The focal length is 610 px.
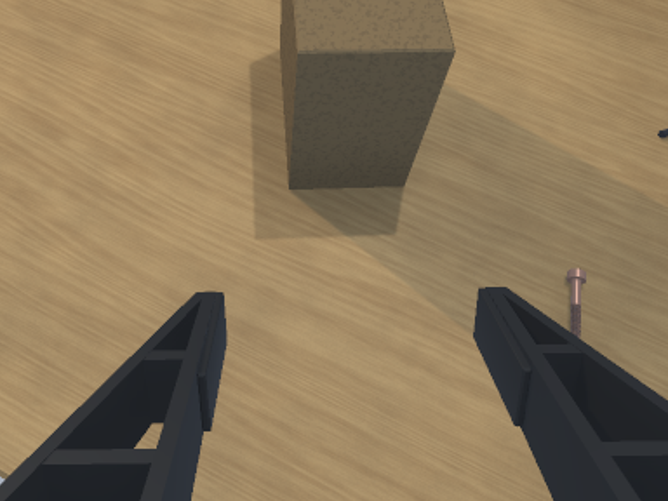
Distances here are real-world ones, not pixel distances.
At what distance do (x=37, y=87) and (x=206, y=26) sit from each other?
9.1 cm

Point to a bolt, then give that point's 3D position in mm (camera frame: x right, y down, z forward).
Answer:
[576,282], at (101, 13, 263)

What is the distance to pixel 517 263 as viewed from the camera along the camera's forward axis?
27.1 centimetres

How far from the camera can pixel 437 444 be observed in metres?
0.235

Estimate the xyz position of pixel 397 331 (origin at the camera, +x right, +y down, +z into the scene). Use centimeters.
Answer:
(2.5, 3.2, 25.2)

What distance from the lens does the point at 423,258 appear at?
0.878 feet

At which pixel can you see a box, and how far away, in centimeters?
(359,37), 20.1 centimeters

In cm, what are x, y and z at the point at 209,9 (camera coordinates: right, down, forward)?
(-6.8, -13.1, 31.9)

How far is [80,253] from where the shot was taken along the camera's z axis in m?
0.252

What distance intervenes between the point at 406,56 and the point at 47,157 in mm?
172

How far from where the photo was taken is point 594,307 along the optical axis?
26.6cm

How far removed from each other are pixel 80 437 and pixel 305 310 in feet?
0.537

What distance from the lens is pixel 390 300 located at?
258 mm

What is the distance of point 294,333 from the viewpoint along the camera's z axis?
24.7 cm

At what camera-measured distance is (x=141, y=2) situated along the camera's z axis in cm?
31.7

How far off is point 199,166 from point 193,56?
0.223ft
